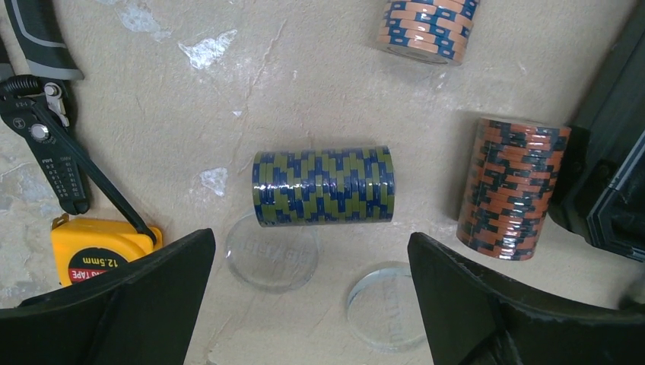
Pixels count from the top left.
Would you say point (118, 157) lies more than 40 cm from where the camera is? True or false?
false
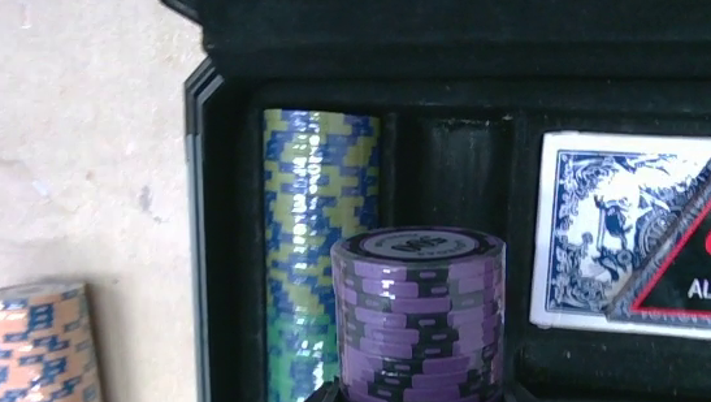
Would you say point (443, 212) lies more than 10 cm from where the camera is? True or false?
true
